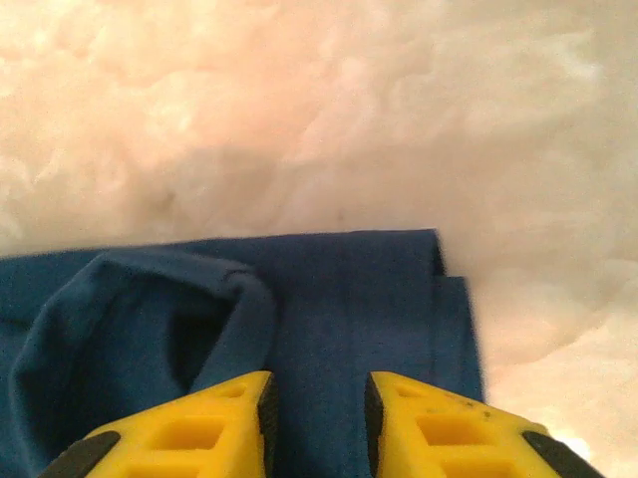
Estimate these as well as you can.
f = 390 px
For the point at [109, 82] and the point at [506, 148], which is farther from the camera?
Of the point at [109, 82] and the point at [506, 148], the more remote from the camera is the point at [109, 82].

Compare the point at [541, 32] with the point at [27, 69]: which one is closer to the camera?
Between the point at [27, 69] and the point at [541, 32], the nearer to the camera turns out to be the point at [541, 32].

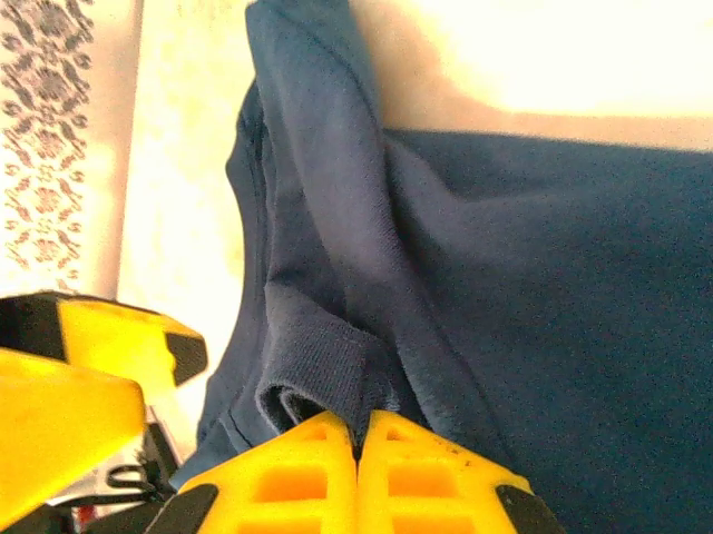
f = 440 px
For the point at [149, 214] and the point at [381, 289], which is farther from the camera?
Of the point at [149, 214] and the point at [381, 289], the more remote from the camera is the point at [149, 214].

Compare the point at [398, 136] with the point at [584, 490]: which one is closer to the camera?
Between the point at [584, 490] and the point at [398, 136], the nearer to the camera turns out to be the point at [584, 490].

